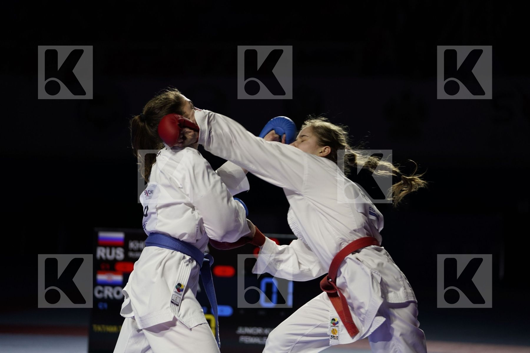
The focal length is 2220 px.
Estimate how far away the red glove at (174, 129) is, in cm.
882.0
